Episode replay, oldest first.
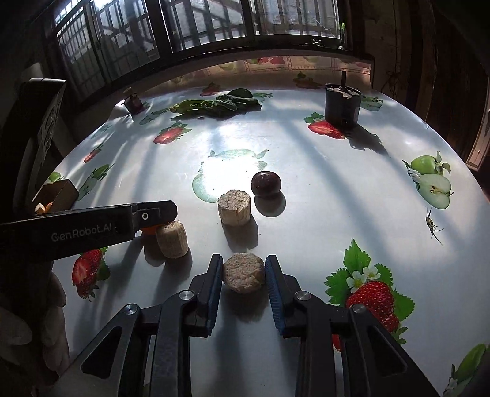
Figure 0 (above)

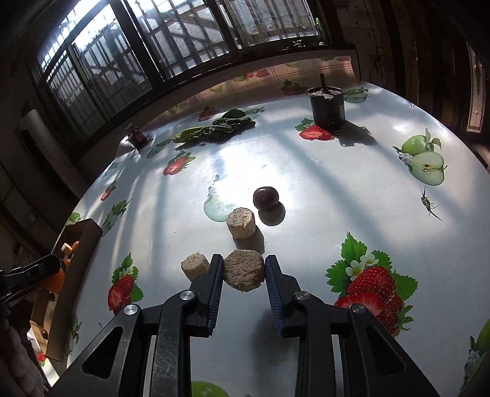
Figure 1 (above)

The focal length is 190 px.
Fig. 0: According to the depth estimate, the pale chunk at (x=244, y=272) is 0.111 m from the camera.
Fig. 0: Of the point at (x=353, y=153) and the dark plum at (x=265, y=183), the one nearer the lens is the dark plum at (x=265, y=183).
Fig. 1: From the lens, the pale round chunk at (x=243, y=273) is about 0.111 m away.
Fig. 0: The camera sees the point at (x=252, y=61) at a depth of 0.409 m.
